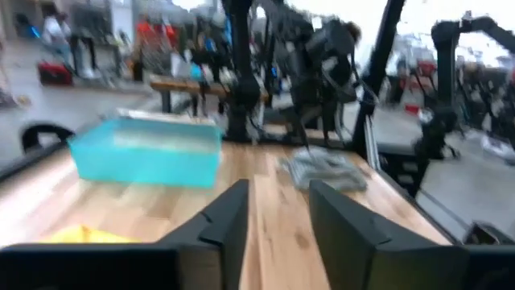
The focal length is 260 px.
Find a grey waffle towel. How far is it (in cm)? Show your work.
Position in the image: (319, 164)
Opposite edges: (281, 166), (359, 170)
Size in pixels = √((359 - 281)² + (170 - 166)²) = 78 px
Physical size ≈ 18.4 cm
Depth = focal length × physical size / size in pixels = 260 × 18.4 / 78 = 61.3 cm
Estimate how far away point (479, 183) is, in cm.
327.1
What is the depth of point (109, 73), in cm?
476.5
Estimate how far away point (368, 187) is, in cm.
57.9
